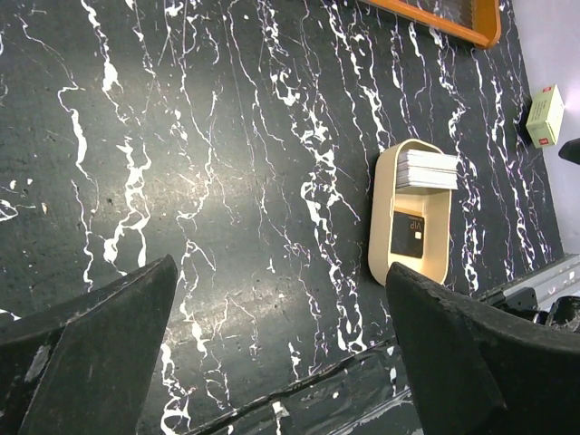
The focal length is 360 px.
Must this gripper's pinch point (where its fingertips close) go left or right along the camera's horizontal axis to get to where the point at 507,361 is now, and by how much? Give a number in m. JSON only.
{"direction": "right", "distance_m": 0.045}

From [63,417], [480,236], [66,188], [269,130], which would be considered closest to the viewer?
[63,417]

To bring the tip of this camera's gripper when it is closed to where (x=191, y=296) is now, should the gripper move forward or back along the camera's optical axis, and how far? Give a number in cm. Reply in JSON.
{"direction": "forward", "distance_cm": 19.7}

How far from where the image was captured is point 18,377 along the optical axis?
6.2 cm

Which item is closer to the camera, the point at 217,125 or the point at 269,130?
the point at 217,125

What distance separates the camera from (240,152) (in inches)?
15.07

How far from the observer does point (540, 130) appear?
23.99 inches

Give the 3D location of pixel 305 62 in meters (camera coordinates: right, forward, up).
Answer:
(0.027, 0.432, 0.191)

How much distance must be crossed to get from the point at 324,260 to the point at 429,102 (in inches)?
11.78

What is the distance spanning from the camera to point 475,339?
79mm

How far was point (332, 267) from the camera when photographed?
16.67 inches

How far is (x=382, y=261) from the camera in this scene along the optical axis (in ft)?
1.362

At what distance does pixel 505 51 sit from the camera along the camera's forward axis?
24.94 inches

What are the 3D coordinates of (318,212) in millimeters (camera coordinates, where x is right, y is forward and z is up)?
(41, 421, 9)

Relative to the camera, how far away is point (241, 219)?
0.377 m

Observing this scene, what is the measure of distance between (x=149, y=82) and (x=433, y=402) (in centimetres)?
35.3

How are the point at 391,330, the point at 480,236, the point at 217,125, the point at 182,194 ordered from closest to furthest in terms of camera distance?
the point at 182,194 → the point at 217,125 → the point at 391,330 → the point at 480,236

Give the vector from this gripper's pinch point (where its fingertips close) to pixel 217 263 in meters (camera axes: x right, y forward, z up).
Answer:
(-0.065, 0.212, -0.025)

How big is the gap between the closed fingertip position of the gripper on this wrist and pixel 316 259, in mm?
269

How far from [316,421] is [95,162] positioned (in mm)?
357

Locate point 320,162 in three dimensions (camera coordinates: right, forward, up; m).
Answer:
(0.044, 0.429, 0.069)

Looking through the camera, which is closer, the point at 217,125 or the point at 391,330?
the point at 217,125

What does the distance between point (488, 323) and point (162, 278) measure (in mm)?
107

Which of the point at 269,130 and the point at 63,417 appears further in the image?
the point at 269,130

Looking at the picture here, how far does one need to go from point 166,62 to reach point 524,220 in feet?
2.034

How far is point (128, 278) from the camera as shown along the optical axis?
0.117 metres

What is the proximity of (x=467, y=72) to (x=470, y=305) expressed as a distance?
1.990ft
